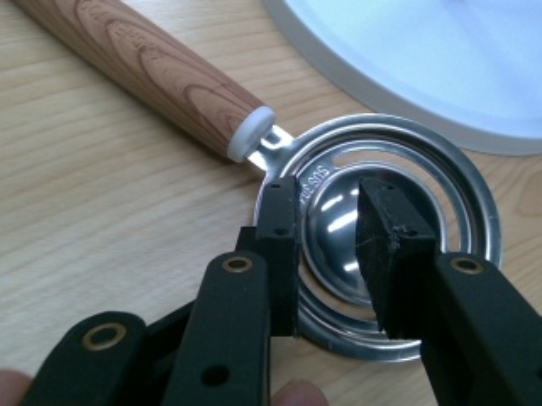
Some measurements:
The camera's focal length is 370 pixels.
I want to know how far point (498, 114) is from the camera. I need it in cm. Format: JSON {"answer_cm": 15.2}
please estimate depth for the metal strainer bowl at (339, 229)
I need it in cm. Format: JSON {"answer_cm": 10.4}
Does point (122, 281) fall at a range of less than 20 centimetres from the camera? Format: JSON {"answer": true}
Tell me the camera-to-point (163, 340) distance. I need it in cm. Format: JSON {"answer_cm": 6.7}
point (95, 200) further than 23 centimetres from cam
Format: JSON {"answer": false}
